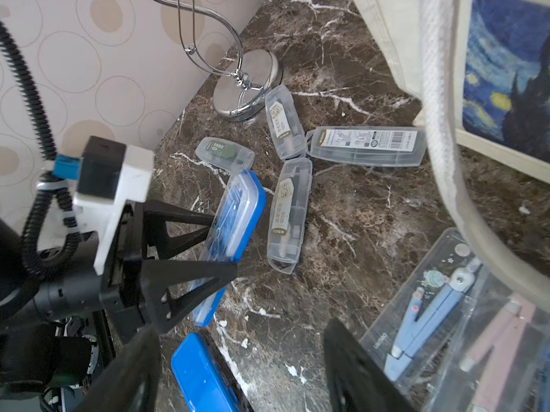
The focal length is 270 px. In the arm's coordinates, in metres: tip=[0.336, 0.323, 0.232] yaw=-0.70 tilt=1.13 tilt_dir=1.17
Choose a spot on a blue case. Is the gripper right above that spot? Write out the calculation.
Blue case: at (210, 398)
Spot straight below the gripper: (369, 360)
Gap right in the picture ≈ -0.168 m
Gap up in the picture ≈ -0.032 m
Picture right, in the arm's axes = (cos(yaw), sin(yaw)) = (cos(-0.70), sin(-0.70)) = (0.765, -0.644)
Picture up, in the arm's axes = (-sin(yaw), cos(yaw)) = (0.644, 0.765)
Move = gap right * picture right + gap up * picture up = -0.168 * (0.765, -0.644) + (-0.032) * (0.644, 0.765) = (-0.149, 0.084) m
Target = tip + move = (0.336, 0.323) + (-0.149, 0.084) = (0.187, 0.407) m
Distance to move = sqrt((-0.149)^2 + 0.084^2) = 0.171 m
Lined up (within 0.02 m)? 0.171 >= 0.02, so no
